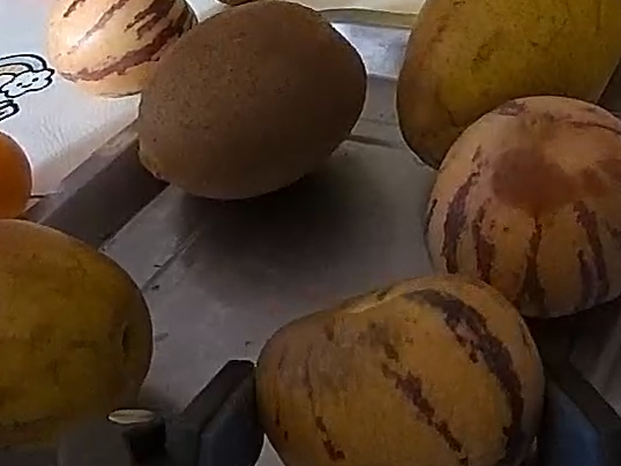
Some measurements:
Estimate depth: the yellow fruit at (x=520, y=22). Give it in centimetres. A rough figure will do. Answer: about 21 centimetres
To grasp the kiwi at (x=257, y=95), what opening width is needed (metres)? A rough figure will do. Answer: about 0.06 metres
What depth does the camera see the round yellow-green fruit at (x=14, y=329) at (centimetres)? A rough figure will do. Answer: about 15 centimetres
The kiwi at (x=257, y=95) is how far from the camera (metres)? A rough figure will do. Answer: about 0.22 metres
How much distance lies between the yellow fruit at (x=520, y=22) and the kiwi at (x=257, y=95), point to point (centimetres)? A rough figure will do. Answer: about 7 centimetres
